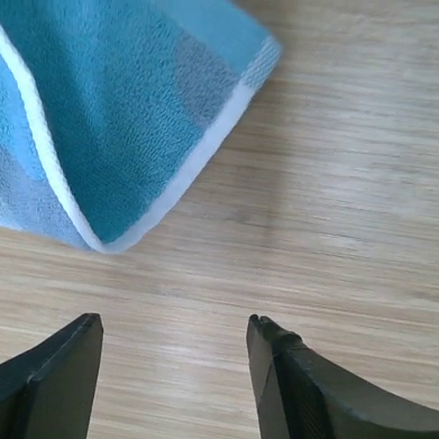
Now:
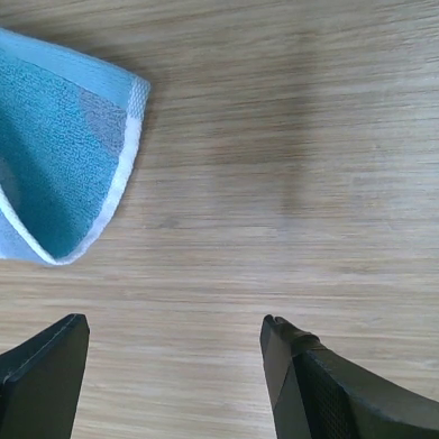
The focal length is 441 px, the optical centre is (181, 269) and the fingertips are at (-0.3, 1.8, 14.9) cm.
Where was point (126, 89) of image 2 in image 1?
[252, 48]
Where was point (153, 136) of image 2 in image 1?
[252, 111]
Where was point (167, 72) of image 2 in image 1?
[297, 36]
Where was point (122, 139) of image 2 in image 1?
[219, 110]
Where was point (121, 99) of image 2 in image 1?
[239, 59]
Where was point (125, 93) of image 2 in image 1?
[248, 53]
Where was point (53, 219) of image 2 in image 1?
[95, 191]
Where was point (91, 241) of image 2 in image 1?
[148, 228]
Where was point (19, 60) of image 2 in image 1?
out of view
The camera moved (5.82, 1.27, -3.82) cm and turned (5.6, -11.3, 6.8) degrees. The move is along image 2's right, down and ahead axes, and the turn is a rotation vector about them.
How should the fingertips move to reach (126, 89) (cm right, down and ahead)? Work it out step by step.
Same point in image 1: (252, 48)
Lens distortion: small
Corrected for the turn = (252, 48) rotated by (-5.6, 11.3, -6.8) degrees = (315, 79)
Shift in x = 315 − 126 = 189 px
Pixels from centre = 315 − 181 = 134 px
Depth = (focal length × move right − pixels from centre × move ahead) / shift = (441 × 5.82 − 134 × (-3.82)) / 189 = (2566.62 − (-511.88)) / 189 = 3078.5 / 189 = 16.3 cm
Right of the camera = (x − centre x) × depth / focal length = (126 − 181) × 16.3 / 441 = -2.0 cm
Down from the camera = (y − centre y) × depth / focal length = (89 − 269) × 16.3 / 441 = -6.7 cm
Offset = (right, down, depth) − fingertips = (-2.0, -6.7, 16.3) − (-0.3, 1.8, 14.9) = (-1.7, -8.5, 1.4) cm
Between the fingers? no
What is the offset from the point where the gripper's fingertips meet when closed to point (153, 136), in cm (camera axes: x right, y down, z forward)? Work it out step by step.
Same point in image 1: (252, 111)
Lens distortion: small
Corrected for the turn = (252, 111) rotated by (-5.6, 11.3, -6.8) degrees = (324, 139)
Shift in x = 324 − 153 = 171 px
Pixels from centre = 324 − 181 = 143 px
Depth = (focal length × move right − pixels from centre × move ahead) / shift = (441 × 5.82 − 143 × (-3.82)) / 171 = (2566.62 − (-546.26)) / 171 = 3112.88 / 171 = 18.2 cm
Right of the camera = (x − centre x) × depth / focal length = (153 − 181) × 18.2 / 441 = -1.2 cm
Down from the camera = (y − centre y) × depth / focal length = (136 − 269) × 18.2 / 441 = -5.5 cm
Offset = (right, down, depth) − fingertips = (-1.2, -5.5, 18.2) − (-0.3, 1.8, 14.9) = (-0.9, -7.3, 3.3) cm
Between the fingers? no
